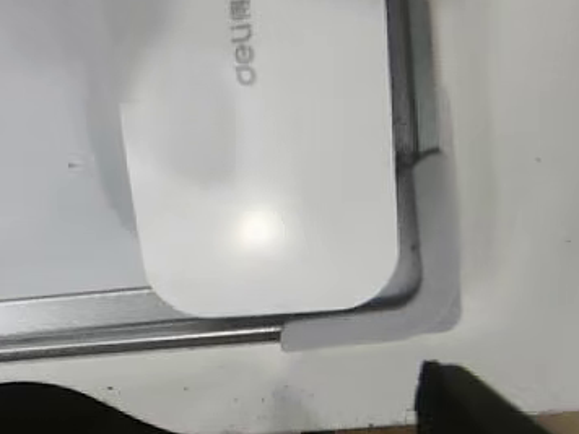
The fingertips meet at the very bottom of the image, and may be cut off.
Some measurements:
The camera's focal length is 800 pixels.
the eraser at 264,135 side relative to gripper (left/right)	Right.
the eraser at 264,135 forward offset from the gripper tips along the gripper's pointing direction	7.3 centimeters.
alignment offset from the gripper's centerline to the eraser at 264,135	Right 1.7 centimeters, up 2.3 centimeters.
